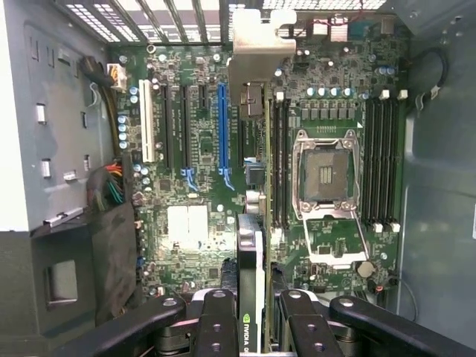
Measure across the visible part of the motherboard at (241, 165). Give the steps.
Physical size ≈ 30.4 cm
Endpoints: (134, 174), (402, 152)
Apparent size = √((402 - 134)² + (174 - 152)²) = 269 px
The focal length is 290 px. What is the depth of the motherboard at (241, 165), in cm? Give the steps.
Distance from the camera = focal length · physical size / apparent size = 290 · 30.4 / 269 = 32.8 cm
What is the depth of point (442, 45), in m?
0.27
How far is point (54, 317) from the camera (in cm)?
20.2
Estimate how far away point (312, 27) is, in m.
0.29
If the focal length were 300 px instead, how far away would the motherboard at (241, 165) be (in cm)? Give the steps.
Distance from the camera = focal length · physical size / apparent size = 300 · 30.4 / 269 = 33.9 cm
